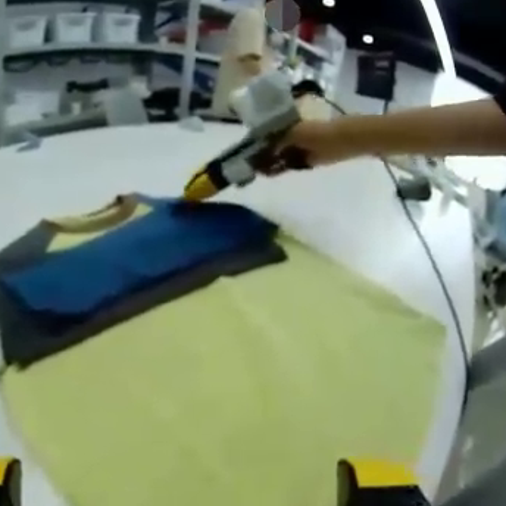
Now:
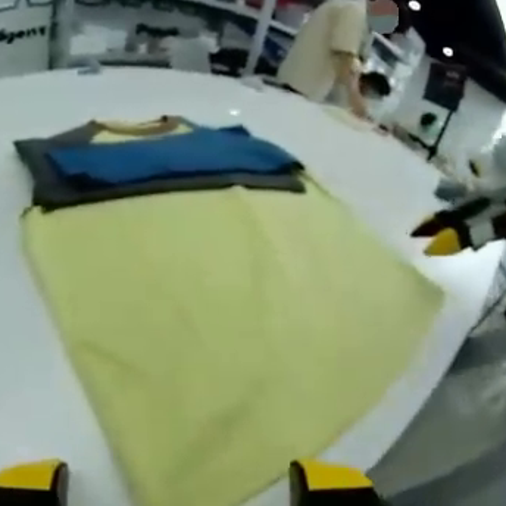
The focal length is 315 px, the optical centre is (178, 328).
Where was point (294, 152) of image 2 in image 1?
[262, 208]
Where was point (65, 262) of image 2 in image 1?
[62, 437]
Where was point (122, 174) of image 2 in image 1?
[93, 297]
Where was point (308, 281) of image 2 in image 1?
[319, 381]
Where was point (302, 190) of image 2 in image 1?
[284, 257]
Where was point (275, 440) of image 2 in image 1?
out of view
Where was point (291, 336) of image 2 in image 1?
[318, 456]
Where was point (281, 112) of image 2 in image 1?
hidden
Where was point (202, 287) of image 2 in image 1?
[217, 433]
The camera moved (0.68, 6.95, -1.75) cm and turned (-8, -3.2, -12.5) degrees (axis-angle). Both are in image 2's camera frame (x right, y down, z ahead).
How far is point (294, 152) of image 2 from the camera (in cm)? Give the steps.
In image 1: (262, 208)
Lens distortion: too large to triangulate
Estimated depth ≈ 44.1 cm
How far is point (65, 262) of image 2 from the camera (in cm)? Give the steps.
In image 1: (62, 437)
Lens distortion: too large to triangulate
Estimated depth ≈ 19.9 cm
